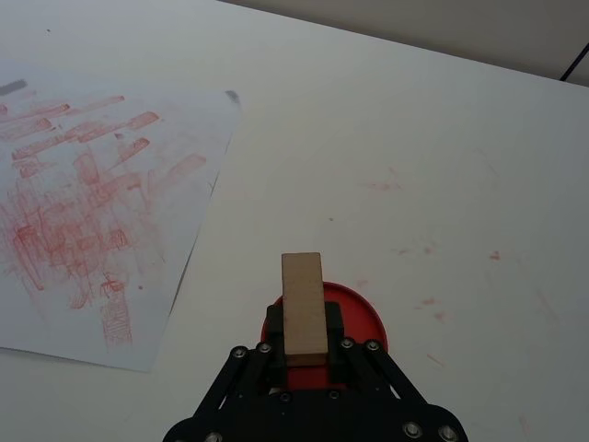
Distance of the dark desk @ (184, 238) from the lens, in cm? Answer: not in the image
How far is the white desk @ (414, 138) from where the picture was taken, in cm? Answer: 27.6
